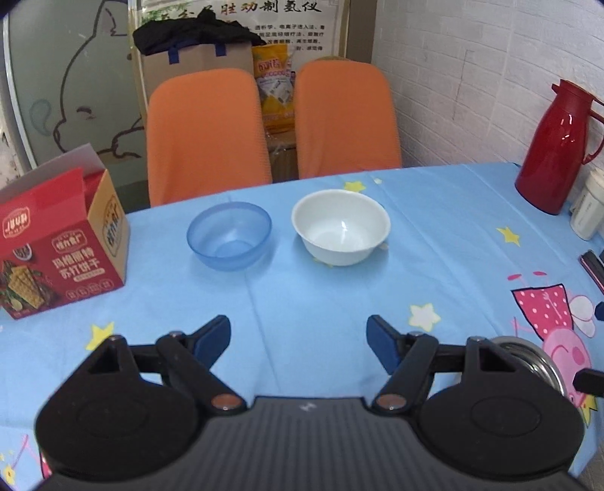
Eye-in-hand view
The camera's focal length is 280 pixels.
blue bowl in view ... yes
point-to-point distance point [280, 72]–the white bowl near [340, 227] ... 97.6 cm
